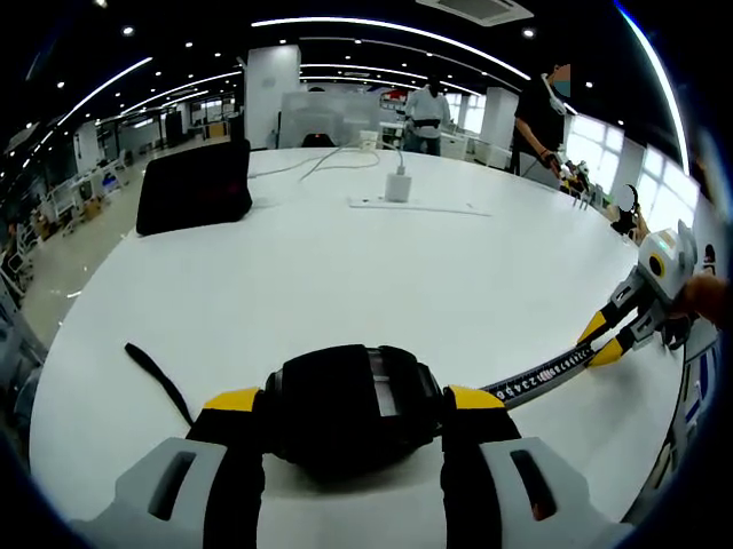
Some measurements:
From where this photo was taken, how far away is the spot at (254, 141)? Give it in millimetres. 4071
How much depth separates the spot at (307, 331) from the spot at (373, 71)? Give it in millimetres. 4426
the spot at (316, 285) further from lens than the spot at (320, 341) Yep
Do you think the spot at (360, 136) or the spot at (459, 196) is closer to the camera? spot at (459, 196)
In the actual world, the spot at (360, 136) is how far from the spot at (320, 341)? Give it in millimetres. 822
